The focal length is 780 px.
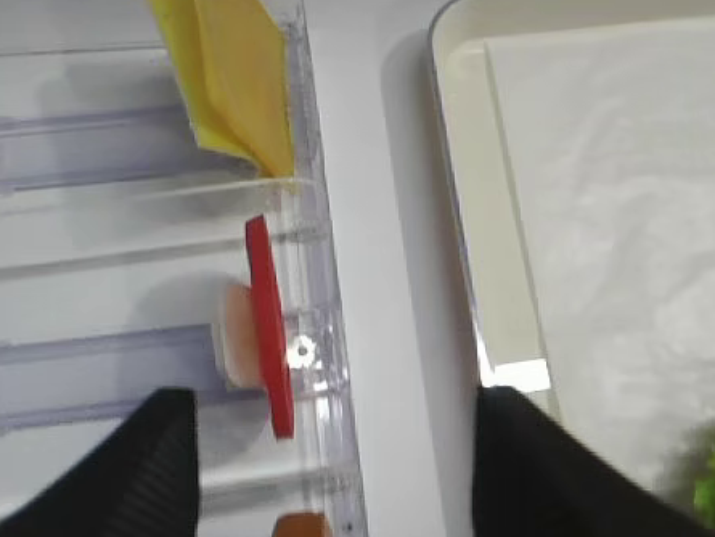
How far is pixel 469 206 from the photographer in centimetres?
36.3

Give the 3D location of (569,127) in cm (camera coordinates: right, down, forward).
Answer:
(10.0, -6.7, 37.6)

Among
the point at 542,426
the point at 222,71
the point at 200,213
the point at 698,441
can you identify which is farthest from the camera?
the point at 200,213

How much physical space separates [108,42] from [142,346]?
0.156 m

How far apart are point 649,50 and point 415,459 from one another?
0.228m

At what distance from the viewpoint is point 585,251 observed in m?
0.358

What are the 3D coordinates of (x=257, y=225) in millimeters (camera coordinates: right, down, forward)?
(-38, -16, 295)

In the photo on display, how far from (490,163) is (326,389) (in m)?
0.131

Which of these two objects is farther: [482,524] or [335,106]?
[335,106]

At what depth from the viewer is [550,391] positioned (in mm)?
338

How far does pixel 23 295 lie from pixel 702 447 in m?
0.299

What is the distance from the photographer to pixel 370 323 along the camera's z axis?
1.144ft

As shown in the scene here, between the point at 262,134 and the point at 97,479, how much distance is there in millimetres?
247

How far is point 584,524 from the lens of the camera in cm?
7.9

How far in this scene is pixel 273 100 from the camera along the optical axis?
347 millimetres

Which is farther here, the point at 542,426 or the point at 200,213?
the point at 200,213

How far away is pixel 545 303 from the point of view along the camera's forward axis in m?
0.350

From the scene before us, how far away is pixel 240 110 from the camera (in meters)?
0.305

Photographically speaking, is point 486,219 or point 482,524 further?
point 486,219

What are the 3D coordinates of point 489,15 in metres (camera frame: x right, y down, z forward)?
(0.063, -0.121, 0.378)

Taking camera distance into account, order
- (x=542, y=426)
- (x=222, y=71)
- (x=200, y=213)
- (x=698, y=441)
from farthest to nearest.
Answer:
1. (x=200, y=213)
2. (x=698, y=441)
3. (x=222, y=71)
4. (x=542, y=426)

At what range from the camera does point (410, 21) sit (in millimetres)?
394

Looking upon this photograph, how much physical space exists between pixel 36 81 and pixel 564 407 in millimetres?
291
